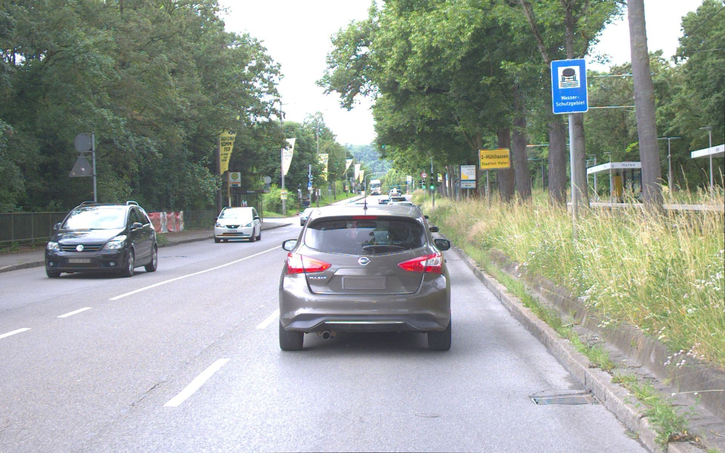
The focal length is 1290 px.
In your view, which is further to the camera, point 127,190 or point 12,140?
point 127,190

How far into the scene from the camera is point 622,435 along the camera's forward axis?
874cm

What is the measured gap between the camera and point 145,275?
27432mm

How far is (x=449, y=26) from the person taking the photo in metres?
36.3

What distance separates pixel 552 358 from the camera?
12.9 metres

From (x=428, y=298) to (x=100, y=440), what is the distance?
4.77 m

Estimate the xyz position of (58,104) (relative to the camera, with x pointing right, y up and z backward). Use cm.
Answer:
(-975, 376, -4180)

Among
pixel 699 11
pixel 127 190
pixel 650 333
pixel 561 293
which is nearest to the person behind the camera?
pixel 650 333

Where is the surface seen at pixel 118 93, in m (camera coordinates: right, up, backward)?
(-7.93, 4.19, -42.54)

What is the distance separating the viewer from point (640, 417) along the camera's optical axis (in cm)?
856

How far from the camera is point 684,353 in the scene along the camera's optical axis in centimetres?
958

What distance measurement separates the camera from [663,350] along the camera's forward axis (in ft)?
33.6

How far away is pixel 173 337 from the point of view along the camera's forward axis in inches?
592

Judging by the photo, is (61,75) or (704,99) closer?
(61,75)

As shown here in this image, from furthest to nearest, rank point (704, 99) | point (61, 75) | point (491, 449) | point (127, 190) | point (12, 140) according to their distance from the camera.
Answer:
point (704, 99), point (127, 190), point (61, 75), point (12, 140), point (491, 449)

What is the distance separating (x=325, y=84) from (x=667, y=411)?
4481cm

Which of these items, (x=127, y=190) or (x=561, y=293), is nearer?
(x=561, y=293)

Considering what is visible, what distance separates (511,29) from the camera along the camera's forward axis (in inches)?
1290

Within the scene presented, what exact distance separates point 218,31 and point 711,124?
31.0m

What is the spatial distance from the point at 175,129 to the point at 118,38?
10.9m

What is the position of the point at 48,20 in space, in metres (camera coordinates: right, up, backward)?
(-9.66, 6.22, -40.14)

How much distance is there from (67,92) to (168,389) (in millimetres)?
31567

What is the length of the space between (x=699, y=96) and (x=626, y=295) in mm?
68398
